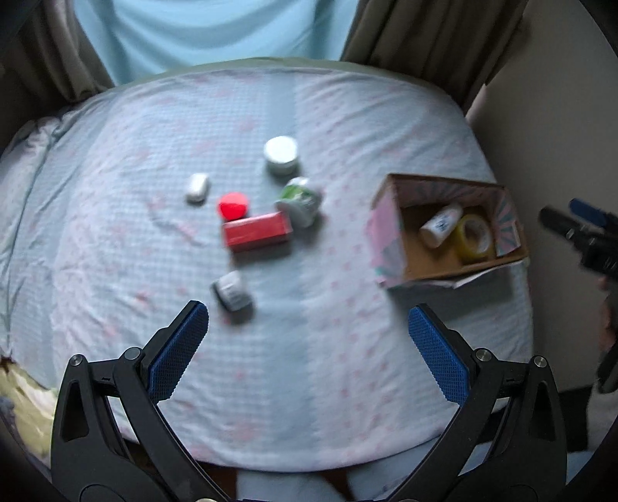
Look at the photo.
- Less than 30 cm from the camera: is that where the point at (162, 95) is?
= no
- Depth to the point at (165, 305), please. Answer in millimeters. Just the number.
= 338
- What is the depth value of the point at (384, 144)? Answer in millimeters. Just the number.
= 509
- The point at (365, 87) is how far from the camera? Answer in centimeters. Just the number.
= 58.9
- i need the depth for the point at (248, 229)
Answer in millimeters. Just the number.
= 369
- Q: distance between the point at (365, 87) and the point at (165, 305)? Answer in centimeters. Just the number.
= 73.0
